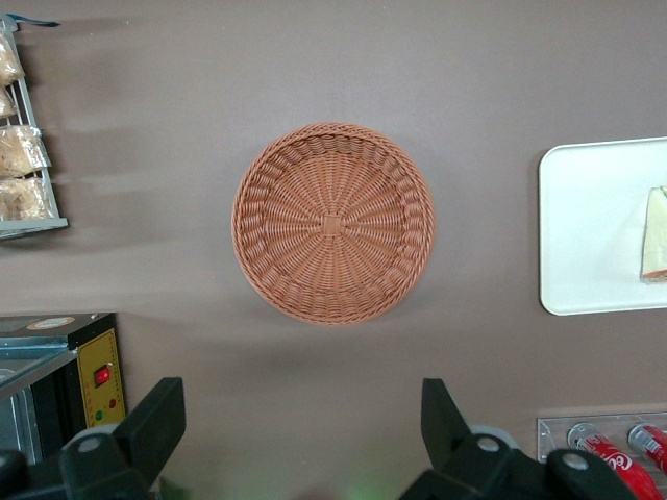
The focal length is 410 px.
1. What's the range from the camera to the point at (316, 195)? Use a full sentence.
The estimated depth of the point at (316, 195) from the camera is 62.1 cm.
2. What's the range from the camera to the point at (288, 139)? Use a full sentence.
The estimated depth of the point at (288, 139) from the camera is 56.8 cm.
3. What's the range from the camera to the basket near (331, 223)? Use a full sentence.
The estimated depth of the basket near (331, 223) from the camera is 62.6 cm.
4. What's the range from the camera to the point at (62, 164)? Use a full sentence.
The estimated depth of the point at (62, 164) from the camera is 63.7 cm.
